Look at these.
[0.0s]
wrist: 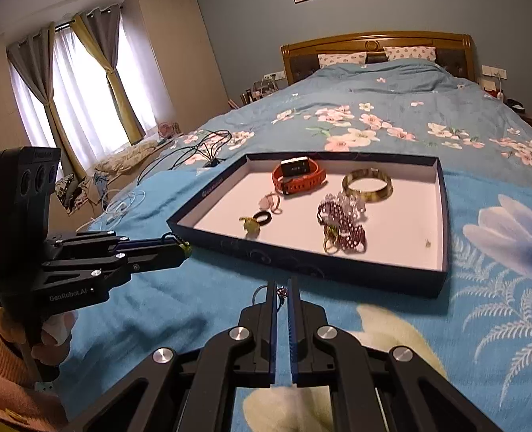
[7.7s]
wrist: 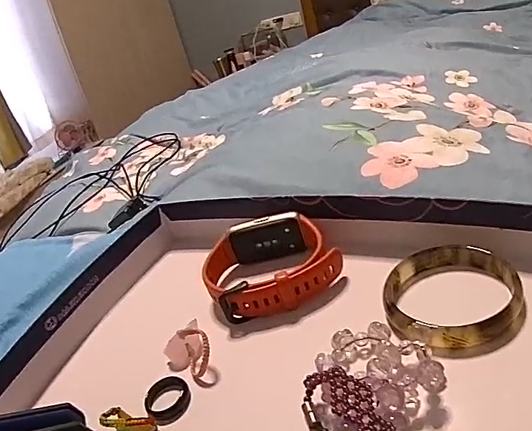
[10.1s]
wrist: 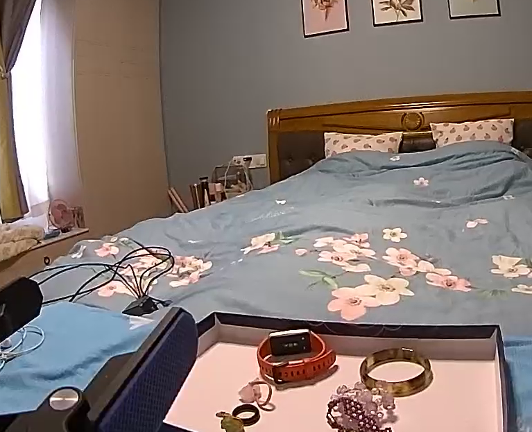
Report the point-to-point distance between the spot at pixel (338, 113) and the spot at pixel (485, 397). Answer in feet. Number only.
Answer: 7.5
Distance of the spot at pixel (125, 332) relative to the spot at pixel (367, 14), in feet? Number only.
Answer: 7.7
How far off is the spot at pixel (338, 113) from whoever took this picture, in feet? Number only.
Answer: 7.9
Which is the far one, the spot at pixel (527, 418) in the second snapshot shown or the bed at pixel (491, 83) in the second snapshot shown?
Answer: bed at pixel (491, 83) in the second snapshot shown
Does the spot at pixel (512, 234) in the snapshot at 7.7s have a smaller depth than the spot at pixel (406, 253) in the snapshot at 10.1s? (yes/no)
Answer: Yes
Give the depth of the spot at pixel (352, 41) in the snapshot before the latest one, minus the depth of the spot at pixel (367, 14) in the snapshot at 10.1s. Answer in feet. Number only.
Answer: -2.6
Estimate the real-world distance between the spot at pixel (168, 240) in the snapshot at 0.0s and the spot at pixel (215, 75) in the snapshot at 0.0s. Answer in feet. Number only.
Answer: 10.0
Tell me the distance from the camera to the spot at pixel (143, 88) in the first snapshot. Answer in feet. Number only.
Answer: 7.5
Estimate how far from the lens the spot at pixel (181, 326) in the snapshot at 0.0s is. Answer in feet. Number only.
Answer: 0.6
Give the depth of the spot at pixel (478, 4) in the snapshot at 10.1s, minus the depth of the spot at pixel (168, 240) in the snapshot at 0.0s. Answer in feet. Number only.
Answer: 5.8
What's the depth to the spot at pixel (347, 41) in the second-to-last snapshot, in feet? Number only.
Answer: 4.9
